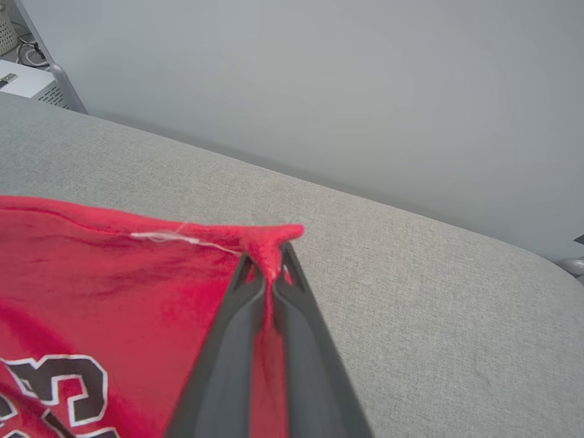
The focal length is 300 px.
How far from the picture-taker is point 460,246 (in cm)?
38.2

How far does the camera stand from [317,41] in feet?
1.357

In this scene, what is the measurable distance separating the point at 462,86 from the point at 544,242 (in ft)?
1.055

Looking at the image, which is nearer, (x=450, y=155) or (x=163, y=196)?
(x=163, y=196)

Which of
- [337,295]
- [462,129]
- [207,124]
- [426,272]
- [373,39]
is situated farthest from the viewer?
[207,124]

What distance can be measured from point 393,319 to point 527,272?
193 millimetres

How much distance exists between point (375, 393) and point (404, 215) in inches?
8.58

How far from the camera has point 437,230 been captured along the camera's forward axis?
394 mm

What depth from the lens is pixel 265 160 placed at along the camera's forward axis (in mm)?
643

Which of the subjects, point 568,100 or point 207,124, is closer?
point 568,100

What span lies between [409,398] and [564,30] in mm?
389

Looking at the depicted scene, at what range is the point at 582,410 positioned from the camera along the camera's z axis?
290mm

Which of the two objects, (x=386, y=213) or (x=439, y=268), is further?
(x=386, y=213)

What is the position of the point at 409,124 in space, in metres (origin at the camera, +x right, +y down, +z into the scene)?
(0.172, -0.140, 0.461)

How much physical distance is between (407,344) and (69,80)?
93.6 cm

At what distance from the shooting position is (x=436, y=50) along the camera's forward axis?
0.372 meters

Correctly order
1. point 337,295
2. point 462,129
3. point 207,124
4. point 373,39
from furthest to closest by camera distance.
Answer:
1. point 207,124
2. point 462,129
3. point 373,39
4. point 337,295

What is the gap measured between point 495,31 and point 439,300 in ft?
0.969

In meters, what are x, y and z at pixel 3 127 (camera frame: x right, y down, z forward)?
(-0.428, -0.137, 0.386)

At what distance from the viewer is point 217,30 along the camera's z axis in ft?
1.484

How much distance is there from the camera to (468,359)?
0.966ft

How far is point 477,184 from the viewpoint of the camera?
19.51 inches

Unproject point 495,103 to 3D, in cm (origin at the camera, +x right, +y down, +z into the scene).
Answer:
(25.2, -14.5, 39.4)
